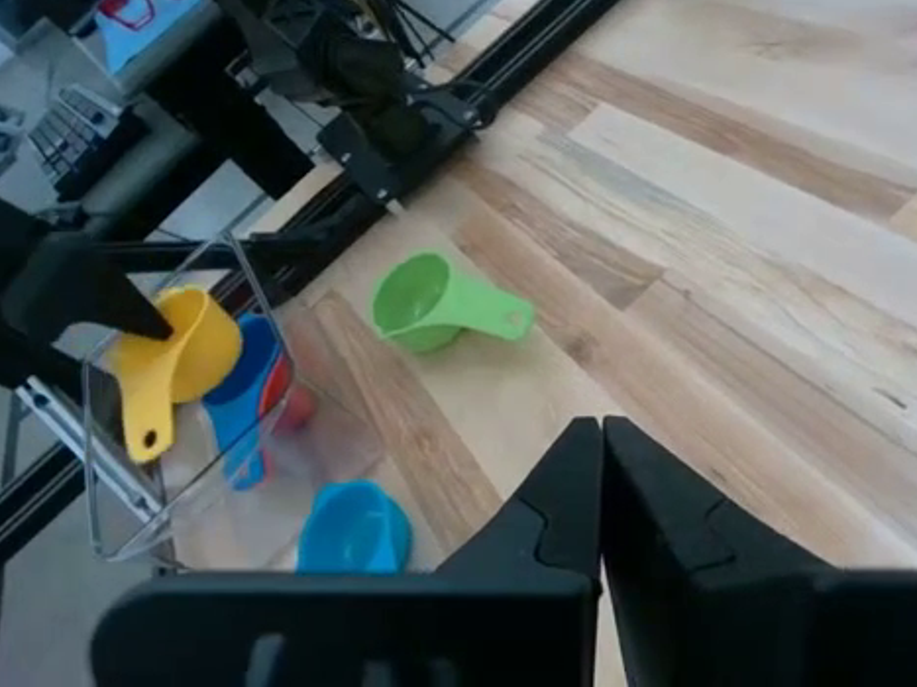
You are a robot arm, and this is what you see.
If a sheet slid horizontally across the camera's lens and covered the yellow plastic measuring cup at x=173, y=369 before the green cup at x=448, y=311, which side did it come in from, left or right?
left

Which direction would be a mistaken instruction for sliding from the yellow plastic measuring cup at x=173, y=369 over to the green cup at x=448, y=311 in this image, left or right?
left

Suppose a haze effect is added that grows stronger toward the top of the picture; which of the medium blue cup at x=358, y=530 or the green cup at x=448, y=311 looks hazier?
the green cup

